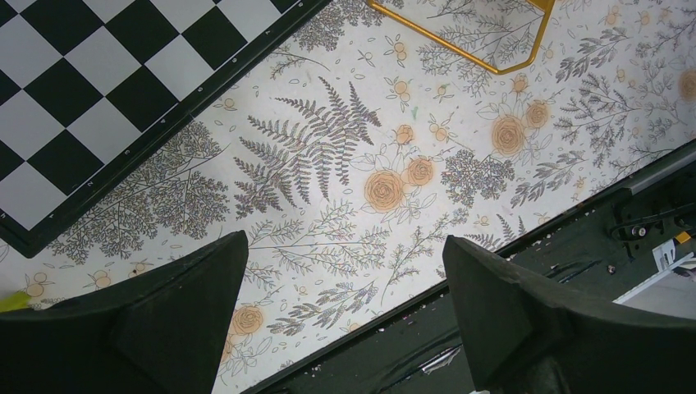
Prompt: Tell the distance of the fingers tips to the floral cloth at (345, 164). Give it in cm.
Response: 18.6

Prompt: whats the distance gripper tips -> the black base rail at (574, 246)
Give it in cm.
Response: 36.4

